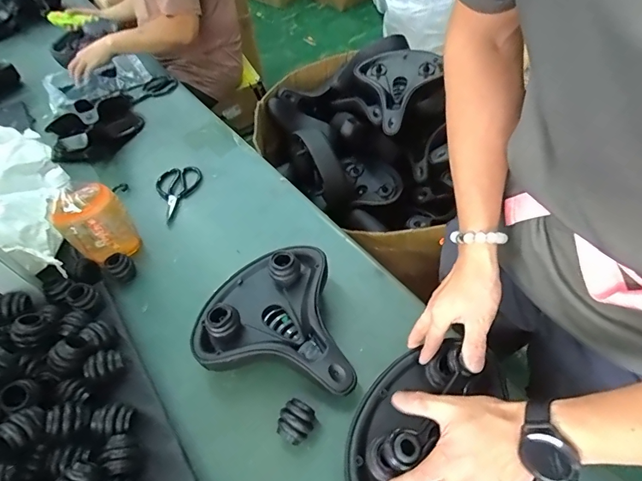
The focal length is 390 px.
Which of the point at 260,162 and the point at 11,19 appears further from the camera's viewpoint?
the point at 11,19

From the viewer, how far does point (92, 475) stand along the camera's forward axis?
458 mm

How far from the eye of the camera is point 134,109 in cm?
113.4

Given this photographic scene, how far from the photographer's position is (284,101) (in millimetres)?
1165

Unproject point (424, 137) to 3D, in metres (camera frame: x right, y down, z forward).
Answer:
(0.292, -0.289, 1.113)

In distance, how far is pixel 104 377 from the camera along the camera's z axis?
0.569 metres

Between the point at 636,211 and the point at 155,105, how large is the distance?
119.1 cm

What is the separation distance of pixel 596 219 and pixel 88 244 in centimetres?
77.4

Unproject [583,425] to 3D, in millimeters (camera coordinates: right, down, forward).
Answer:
(216, 153, 322)

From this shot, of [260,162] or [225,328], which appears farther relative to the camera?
[260,162]

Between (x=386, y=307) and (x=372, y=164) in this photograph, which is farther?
(x=372, y=164)

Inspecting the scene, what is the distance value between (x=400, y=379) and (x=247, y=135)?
201.2 centimetres

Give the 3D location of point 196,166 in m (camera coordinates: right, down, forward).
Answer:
(-0.298, -0.177, 0.951)

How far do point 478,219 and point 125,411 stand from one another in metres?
0.518

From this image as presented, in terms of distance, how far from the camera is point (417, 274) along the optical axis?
2.774 ft

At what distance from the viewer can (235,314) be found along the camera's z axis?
1.835 ft

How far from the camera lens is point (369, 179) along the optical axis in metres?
1.119

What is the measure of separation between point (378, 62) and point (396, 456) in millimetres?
988

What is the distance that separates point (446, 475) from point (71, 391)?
0.504 m

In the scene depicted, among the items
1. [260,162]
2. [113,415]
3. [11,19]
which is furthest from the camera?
[11,19]

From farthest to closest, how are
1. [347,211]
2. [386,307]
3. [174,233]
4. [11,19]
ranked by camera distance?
[11,19] > [347,211] > [174,233] > [386,307]

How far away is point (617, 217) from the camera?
0.322 metres

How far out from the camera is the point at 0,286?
63.3 cm
